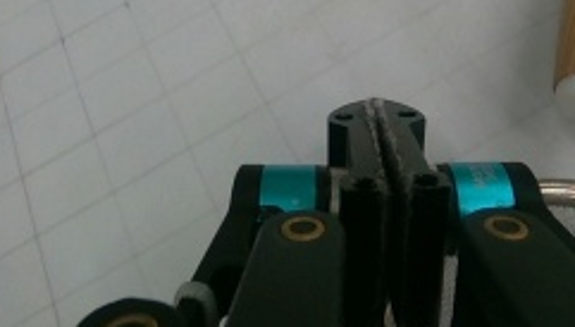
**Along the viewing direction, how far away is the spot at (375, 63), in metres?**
0.136 m

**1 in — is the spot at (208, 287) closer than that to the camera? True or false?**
false

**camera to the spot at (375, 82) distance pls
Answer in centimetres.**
13.5 cm

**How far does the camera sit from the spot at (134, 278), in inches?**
5.3 in

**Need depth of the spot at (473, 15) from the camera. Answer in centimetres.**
13.3 cm

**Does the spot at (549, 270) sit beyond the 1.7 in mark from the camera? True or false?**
true

